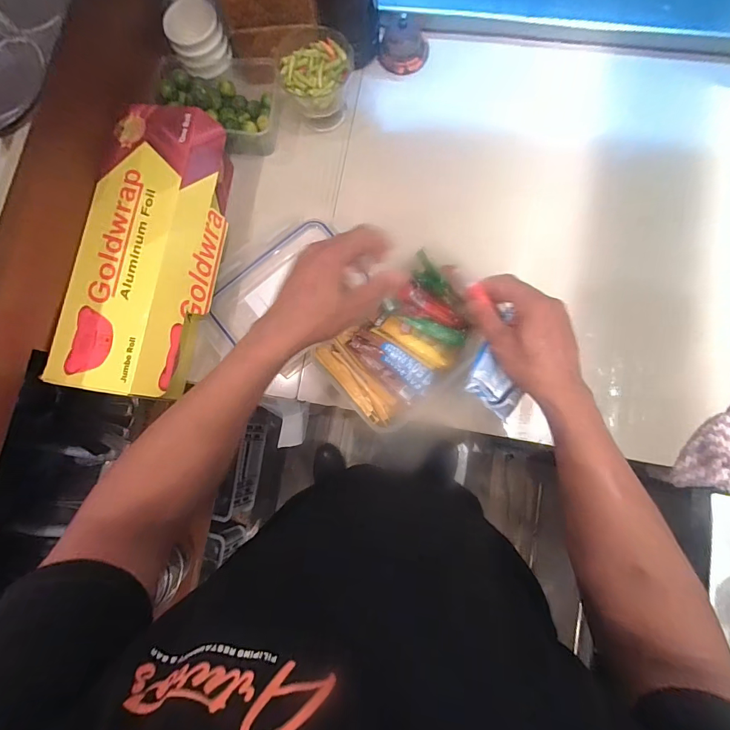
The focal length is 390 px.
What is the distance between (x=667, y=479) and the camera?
0.504 metres

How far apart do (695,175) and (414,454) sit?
99.1cm

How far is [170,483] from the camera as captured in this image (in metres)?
0.304

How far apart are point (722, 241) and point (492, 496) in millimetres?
909

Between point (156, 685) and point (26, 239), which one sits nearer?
point (156, 685)

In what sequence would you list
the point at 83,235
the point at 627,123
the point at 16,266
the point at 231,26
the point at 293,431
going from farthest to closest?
the point at 293,431 → the point at 627,123 → the point at 231,26 → the point at 83,235 → the point at 16,266

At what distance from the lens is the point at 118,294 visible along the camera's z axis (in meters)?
0.442

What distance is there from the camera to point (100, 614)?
291mm

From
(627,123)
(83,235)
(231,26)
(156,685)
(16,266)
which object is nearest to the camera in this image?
(156,685)

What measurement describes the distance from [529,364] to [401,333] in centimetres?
16.6

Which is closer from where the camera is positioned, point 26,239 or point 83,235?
point 26,239

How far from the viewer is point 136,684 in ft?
0.574

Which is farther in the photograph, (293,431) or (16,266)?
(293,431)

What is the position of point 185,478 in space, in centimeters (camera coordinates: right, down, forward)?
(-14.3, 9.1, 31.2)

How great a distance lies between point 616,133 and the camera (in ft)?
1.929

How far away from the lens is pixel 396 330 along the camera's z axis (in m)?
0.462

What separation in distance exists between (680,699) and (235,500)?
97.5 centimetres

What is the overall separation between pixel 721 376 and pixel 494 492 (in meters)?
0.807

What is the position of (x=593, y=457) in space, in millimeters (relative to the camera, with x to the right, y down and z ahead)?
(186, 75, 318)

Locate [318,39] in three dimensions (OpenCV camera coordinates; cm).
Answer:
(-6.3, -44.0, 52.6)

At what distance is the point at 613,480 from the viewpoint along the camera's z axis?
312 mm

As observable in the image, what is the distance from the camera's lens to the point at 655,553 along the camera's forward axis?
11.39 inches

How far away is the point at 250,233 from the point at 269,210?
44 mm
